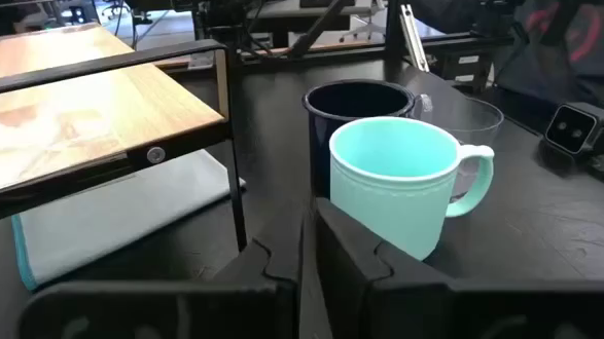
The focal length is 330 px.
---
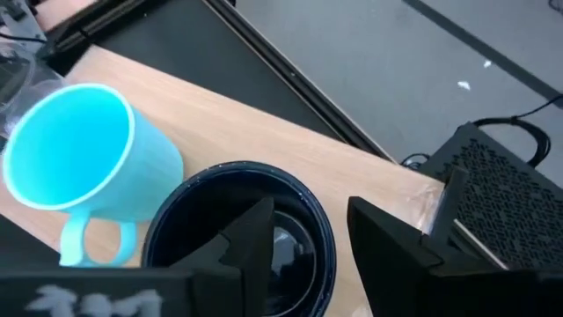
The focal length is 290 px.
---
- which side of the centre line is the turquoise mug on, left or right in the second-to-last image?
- Right
